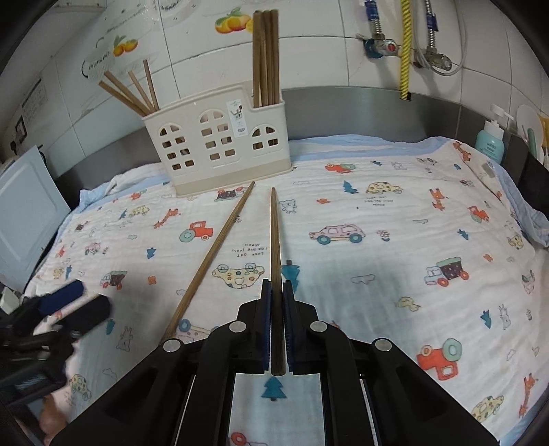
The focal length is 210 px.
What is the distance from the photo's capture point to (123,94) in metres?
0.173

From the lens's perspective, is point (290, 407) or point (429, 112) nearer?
point (290, 407)

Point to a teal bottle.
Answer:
(490, 140)

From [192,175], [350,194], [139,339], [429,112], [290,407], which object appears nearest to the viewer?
[290,407]

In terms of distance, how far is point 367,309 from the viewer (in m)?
0.149

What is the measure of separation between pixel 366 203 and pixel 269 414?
0.235 meters

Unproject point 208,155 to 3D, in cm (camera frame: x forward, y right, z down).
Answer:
(26.9, -9.1, -10.8)

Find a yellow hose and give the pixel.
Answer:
(406, 47)

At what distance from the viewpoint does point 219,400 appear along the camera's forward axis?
0.043 m

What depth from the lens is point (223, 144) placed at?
26.2cm

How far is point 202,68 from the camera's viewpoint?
288 millimetres

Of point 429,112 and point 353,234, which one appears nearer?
point 353,234

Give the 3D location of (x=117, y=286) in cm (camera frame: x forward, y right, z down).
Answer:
(19.9, -19.1, 6.5)

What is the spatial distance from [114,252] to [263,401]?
0.275 meters

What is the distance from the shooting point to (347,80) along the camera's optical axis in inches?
12.29

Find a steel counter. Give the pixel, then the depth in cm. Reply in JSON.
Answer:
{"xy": [360, 109], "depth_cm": 33.3}

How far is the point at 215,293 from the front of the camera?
0.594ft

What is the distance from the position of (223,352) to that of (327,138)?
1.299 ft

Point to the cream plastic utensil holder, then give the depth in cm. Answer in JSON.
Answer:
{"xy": [215, 144], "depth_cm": 25.9}

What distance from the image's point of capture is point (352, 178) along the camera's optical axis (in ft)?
0.908

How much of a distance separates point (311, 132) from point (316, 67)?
0.136m
